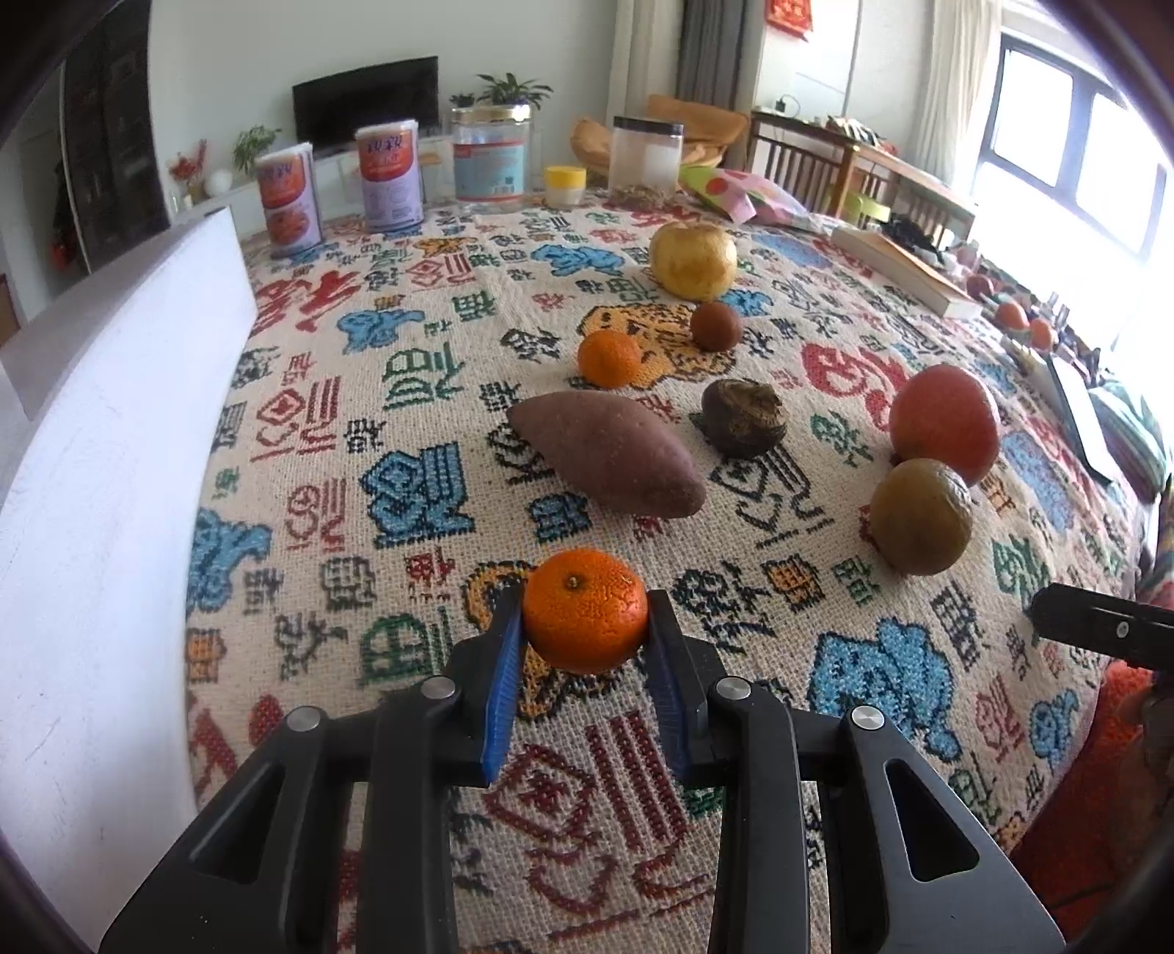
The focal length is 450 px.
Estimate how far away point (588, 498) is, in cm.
17.9
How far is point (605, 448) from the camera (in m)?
0.155
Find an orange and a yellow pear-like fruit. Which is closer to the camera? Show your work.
Orange: pixel (585, 604), depth ≈ 10.8 cm
Yellow pear-like fruit: pixel (695, 256), depth ≈ 27.0 cm
Comparison: 10.8 < 27.0
Closer: orange
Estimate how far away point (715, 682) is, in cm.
8.2
